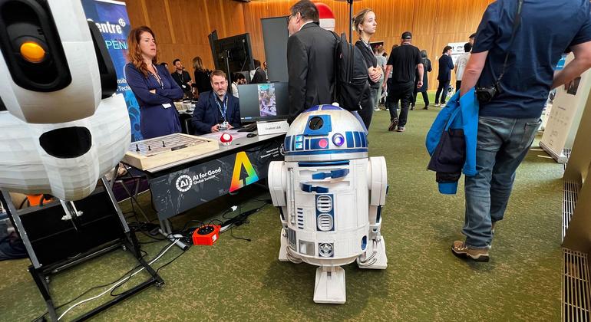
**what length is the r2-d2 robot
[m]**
1.00 m

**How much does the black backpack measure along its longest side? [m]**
0.55 m

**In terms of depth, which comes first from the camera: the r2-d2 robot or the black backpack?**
The r2-d2 robot

